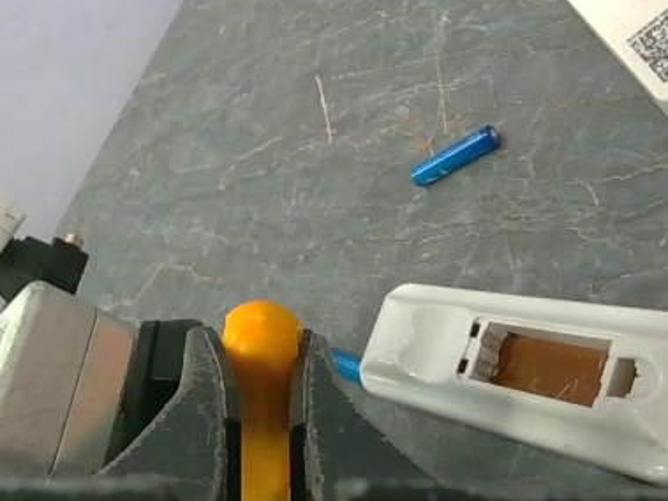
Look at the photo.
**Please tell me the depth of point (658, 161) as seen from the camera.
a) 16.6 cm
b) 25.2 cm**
b

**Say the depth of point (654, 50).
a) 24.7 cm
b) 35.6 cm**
a

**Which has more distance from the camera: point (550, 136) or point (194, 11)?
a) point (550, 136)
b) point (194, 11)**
b

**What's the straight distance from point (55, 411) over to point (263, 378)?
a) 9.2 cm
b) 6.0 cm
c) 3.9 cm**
c

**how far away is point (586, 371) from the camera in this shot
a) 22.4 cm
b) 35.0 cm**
a

